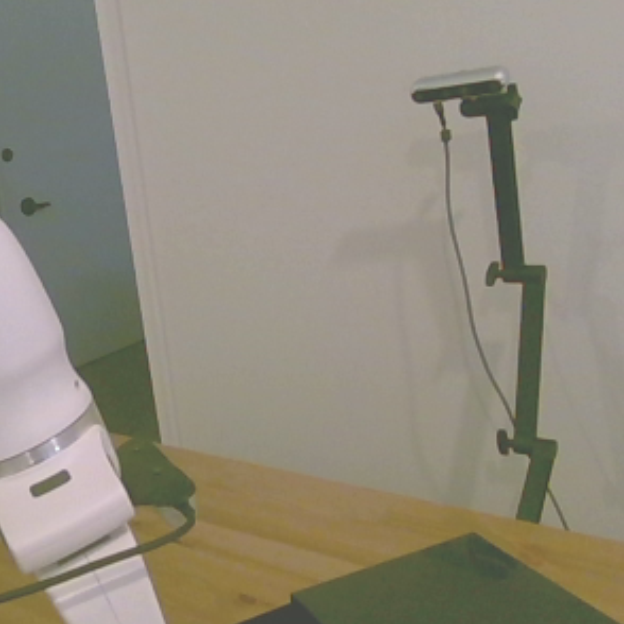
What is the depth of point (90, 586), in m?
0.406
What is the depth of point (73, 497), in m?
0.416
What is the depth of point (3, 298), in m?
0.423
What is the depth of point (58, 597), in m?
0.403
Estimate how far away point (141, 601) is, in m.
0.412
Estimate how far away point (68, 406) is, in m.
0.448
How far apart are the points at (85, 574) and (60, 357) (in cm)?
11.6
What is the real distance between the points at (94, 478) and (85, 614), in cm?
6.6
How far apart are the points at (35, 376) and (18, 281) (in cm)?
5.1
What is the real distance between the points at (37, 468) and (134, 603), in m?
0.087
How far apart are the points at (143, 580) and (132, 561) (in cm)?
1.1
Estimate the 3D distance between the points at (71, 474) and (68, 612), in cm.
6.8
